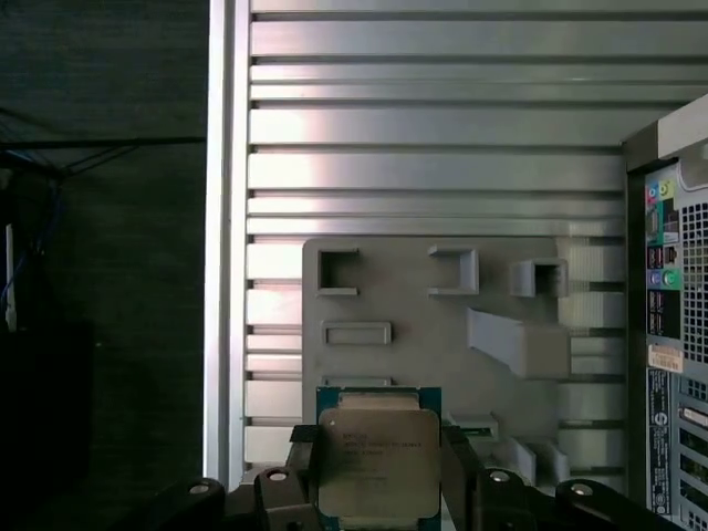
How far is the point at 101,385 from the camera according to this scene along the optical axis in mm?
1221

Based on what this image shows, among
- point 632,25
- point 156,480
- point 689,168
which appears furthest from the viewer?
point 156,480

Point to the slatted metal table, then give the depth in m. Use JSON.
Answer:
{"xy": [443, 111], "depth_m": 0.385}

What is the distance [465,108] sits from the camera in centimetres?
38.5

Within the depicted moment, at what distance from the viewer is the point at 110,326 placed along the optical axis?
1228 mm

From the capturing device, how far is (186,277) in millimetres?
1231

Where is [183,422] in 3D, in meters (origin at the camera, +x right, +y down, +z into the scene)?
(-0.469, 0.423, 1.214)

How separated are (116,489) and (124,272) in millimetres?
606

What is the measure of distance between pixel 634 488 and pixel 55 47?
1659 millimetres

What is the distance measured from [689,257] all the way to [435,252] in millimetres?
181

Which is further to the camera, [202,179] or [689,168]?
[202,179]

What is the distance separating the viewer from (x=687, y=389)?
12.57 inches

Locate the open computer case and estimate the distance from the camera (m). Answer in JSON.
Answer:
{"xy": [669, 333], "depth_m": 0.332}

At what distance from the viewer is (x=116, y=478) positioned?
1.212 m

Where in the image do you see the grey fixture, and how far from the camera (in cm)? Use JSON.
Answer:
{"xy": [443, 321], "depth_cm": 37.4}

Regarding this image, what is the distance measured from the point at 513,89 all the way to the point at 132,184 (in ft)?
3.795

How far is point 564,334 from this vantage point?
0.234 meters

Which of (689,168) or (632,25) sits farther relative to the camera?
(632,25)

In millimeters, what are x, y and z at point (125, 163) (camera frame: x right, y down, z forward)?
(-646, -305, 1245)

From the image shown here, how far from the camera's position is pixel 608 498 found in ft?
0.341

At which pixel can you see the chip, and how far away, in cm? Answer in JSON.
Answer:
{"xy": [376, 444], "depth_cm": 15.1}
